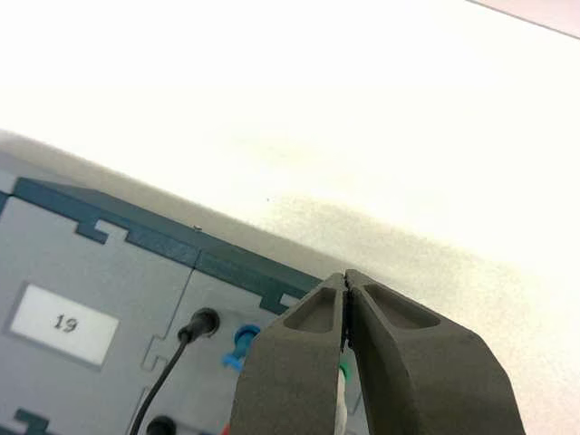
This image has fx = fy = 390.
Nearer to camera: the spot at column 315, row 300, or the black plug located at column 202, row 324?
the spot at column 315, row 300
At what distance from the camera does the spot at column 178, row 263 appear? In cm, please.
20.1 cm
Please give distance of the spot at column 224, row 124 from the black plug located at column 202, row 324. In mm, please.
153 mm
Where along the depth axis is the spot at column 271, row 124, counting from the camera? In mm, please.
284 mm
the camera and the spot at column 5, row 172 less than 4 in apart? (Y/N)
N
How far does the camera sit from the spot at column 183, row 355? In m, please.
0.198 m
